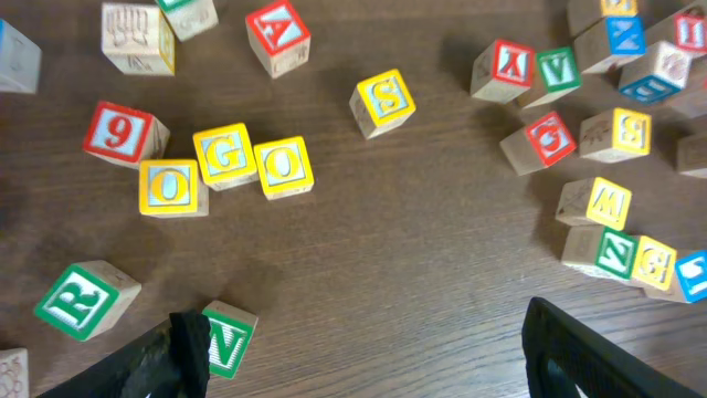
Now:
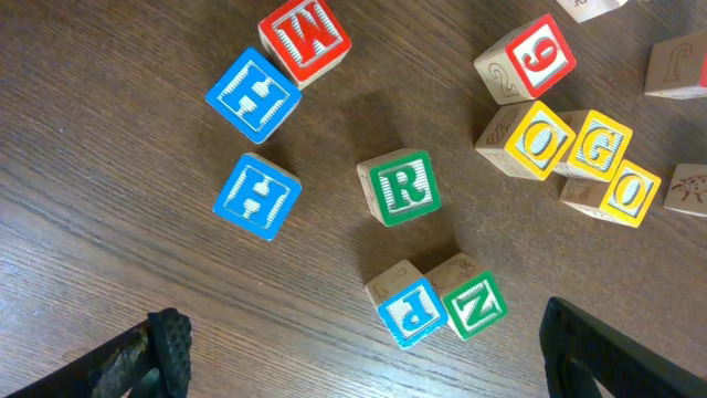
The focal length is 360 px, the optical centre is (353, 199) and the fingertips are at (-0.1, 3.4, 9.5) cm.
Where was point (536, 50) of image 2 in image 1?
[110, 131]
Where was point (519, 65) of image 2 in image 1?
[105, 150]
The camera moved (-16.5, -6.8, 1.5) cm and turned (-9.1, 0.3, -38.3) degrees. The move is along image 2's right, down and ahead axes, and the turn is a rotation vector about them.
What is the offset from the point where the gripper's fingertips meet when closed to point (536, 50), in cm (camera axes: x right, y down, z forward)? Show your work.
In image 1: (110, 131)
Lens distortion: small
Corrected for the turn = (110, 131) rotated by (9.1, -0.3, 38.3) degrees = (210, -78)
Disparity in x = 210 − 536 = -326 px
Pixels from centre = 210 − 353 = -143 px
Depth = (focal length × move right − pixels from centre × move ahead) / disparity = (360 × (-16.5) − (-143) × 1.5) / (-326) = (-5940 − (-214.5)) / (-326) = -5725.5 / (-326) = 17.6 cm
Right of the camera = (x − centre x) × depth / focal length = (536 − 353) × 17.6 / 360 = 8.9 cm
Down from the camera = (y − centre y) × depth / focal length = (50 − 199) × 17.6 / 360 = -7.3 cm
From the fingertips = (right, down, depth) − fingertips = (8.9, -7.3, 17.6) − (-0.1, 3.4, 9.5) = (9.0, -10.7, 8.1) cm
If I closed now, would that point be between the fingertips? no
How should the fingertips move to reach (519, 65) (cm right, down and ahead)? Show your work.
In image 1: (105, 150)
Lens distortion: small
Corrected for the turn = (105, 150) rotated by (9.1, -0.3, 38.3) degrees = (194, -64)
Disparity in x = 194 − 519 = -325 px
Pixels from centre = 194 − 353 = -159 px
Depth = (focal length × move right − pixels from centre × move ahead) / disparity = (360 × (-16.5) − (-159) × 1.5) / (-325) = (-5940 − (-238.5)) / (-325) = -5701.5 / (-325) = 17.5 cm
Right of the camera = (x − centre x) × depth / focal length = (519 − 353) × 17.5 / 360 = 8.1 cm
Down from the camera = (y − centre y) × depth / focal length = (65 − 199) × 17.5 / 360 = -6.5 cm
From the fingertips = (right, down, depth) − fingertips = (8.1, -6.5, 17.5) − (-0.1, 3.4, 9.5) = (8.2, -9.9, 8.0) cm
If I closed now, would that point be between the fingertips? no
